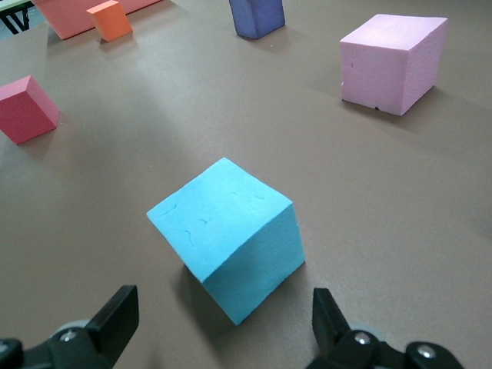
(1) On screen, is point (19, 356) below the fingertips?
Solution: yes
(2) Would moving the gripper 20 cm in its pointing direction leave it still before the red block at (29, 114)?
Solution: yes
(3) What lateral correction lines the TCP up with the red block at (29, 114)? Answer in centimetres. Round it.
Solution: left 28 cm
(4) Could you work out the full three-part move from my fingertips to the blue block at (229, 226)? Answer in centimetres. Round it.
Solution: right 0 cm, up 4 cm and back 1 cm
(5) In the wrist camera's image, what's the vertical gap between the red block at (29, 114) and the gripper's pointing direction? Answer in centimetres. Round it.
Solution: up 13 cm
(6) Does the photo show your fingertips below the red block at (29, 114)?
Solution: yes
